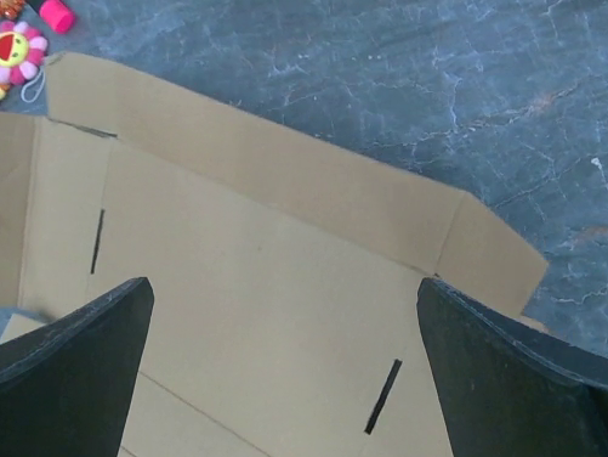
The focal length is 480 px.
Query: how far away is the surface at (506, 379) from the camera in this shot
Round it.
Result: 0.09 m
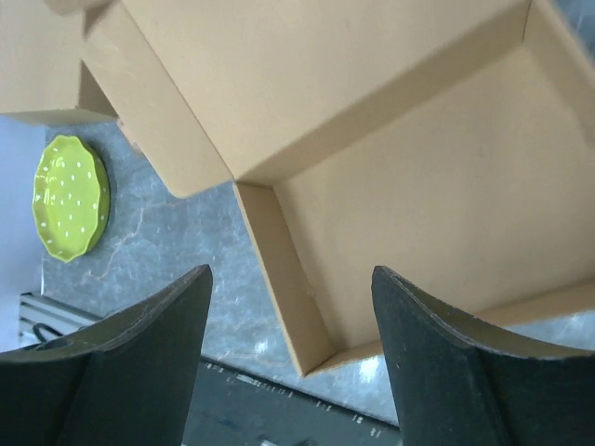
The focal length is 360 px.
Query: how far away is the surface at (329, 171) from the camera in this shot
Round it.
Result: 0.35 m
